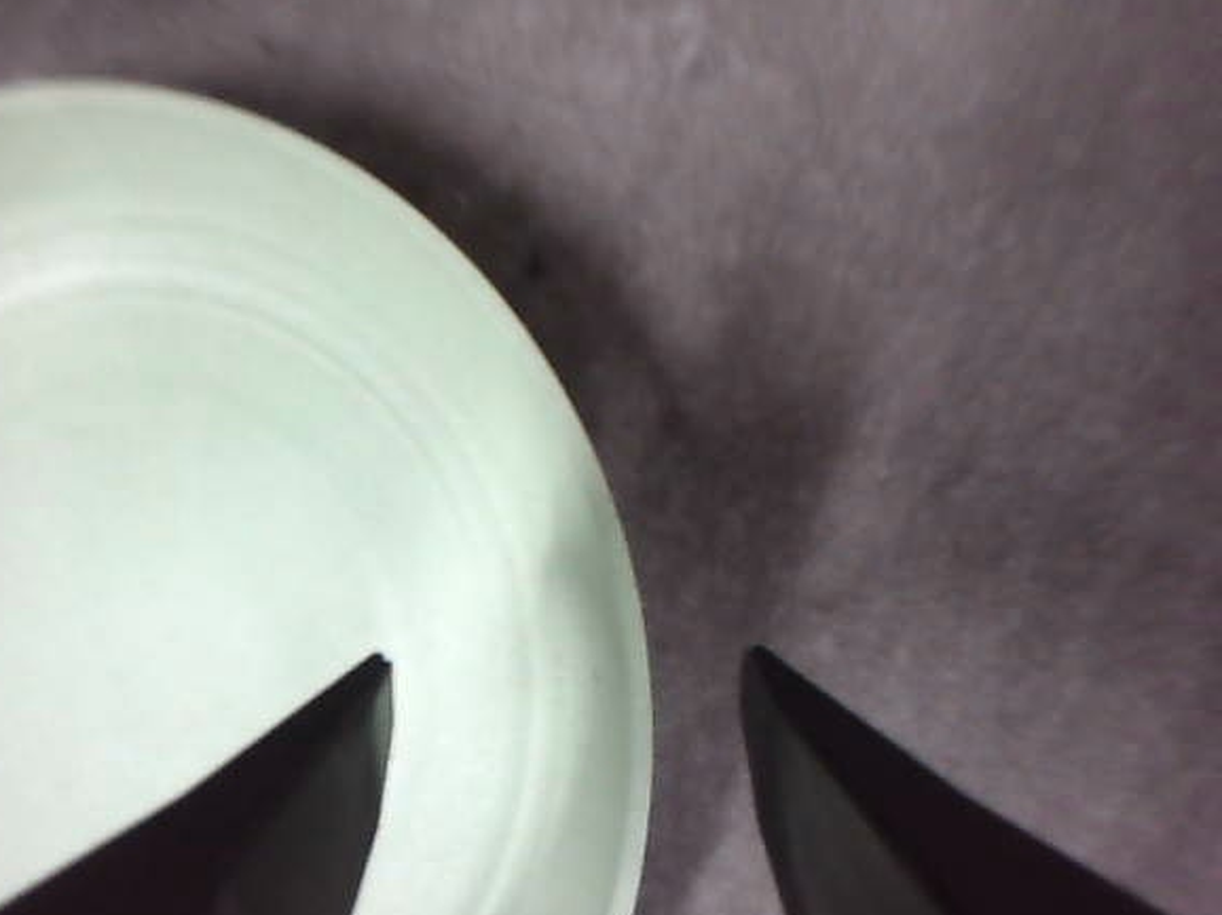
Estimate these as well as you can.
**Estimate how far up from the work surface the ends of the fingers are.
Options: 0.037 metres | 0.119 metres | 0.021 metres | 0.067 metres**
0.037 metres

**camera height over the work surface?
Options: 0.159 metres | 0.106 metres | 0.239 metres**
0.159 metres

